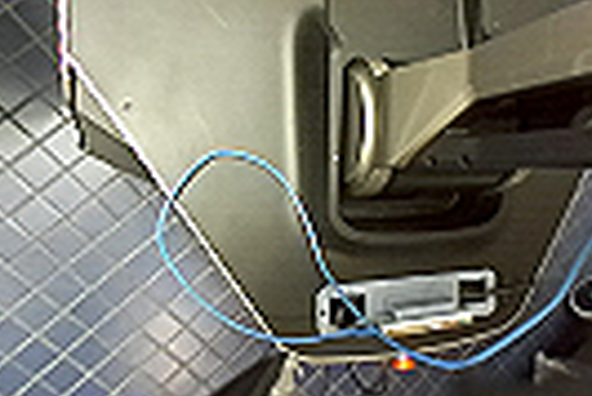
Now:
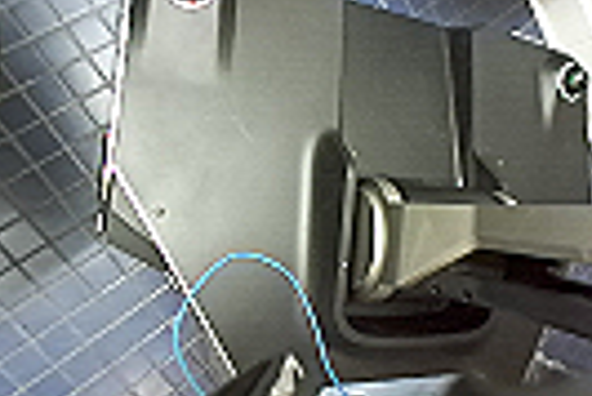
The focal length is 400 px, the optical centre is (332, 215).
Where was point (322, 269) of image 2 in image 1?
[312, 164]
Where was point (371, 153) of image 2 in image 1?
[363, 37]
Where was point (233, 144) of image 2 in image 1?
[202, 29]
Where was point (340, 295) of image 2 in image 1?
[333, 190]
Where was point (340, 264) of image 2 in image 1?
[331, 157]
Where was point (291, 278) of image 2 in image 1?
[278, 175]
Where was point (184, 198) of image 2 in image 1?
[154, 92]
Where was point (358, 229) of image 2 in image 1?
[348, 116]
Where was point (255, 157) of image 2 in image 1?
[229, 44]
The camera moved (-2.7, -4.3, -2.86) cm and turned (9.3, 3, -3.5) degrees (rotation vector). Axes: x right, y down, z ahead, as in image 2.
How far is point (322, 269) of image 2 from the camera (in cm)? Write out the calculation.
In image 1: (312, 164)
Lens distortion: small
Without the rotation = (312, 164) rotated by (-9.3, -3, 3.5) degrees = (292, 227)
Shift in y = 227 − 269 = -42 px
Pixels from centre = 227 − 215 = 12 px
Depth = (focal length × move down − pixels from centre × move ahead) ÷ shift = (400 × (-4.3) − 12 × (-2.86)) ÷ (-42) = (-1720 − (-34.32)) ÷ (-42) = -1685.68 ÷ (-42) = 40.1 cm
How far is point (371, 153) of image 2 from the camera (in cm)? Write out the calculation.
In image 1: (363, 37)
Lens distortion: small
Without the rotation = (363, 37) rotated by (-9.3, -3, 3.5) degrees = (349, 112)
Shift in y = 112 − 153 = -41 px
Pixels from centre = 112 − 215 = -103 px
Depth = (focal length × move down − pixels from centre × move ahead) ÷ shift = (400 × (-4.3) − (-103) × (-2.86)) ÷ (-41) = (-1720 − 294.58) ÷ (-41) = -2014.58 ÷ (-41) = 49.1 cm
